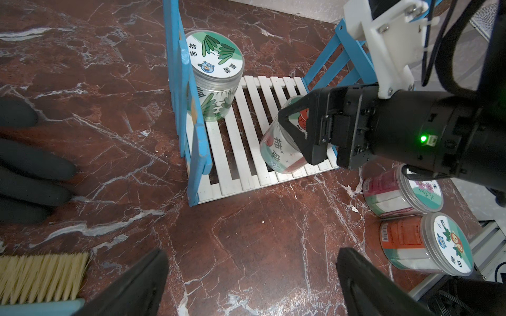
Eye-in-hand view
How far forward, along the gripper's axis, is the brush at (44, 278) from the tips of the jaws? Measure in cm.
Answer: Roughly 4.2 centimeters ahead of the tips.
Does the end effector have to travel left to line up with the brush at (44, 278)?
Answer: yep
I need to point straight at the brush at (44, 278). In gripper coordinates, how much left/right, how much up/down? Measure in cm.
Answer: It's 20.2 centimeters left and 8.8 centimeters down in the gripper's frame.
